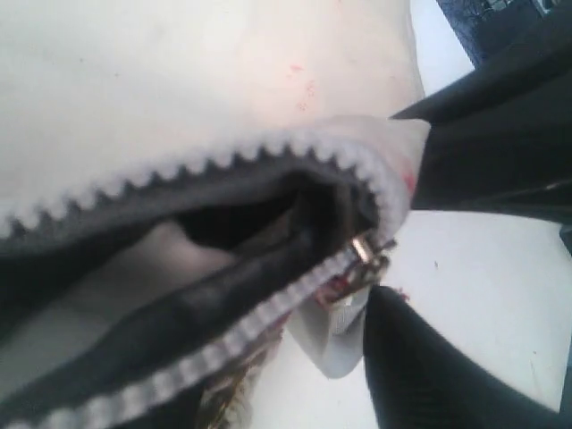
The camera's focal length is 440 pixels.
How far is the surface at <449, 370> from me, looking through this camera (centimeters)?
7.8 centimeters

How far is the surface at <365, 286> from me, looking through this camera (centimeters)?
11.0 centimeters

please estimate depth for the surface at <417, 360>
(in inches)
3.2 inches

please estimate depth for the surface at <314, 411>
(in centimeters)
23.3 centimeters

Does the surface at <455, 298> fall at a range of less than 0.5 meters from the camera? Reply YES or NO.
YES

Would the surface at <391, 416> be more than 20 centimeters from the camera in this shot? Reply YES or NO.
NO

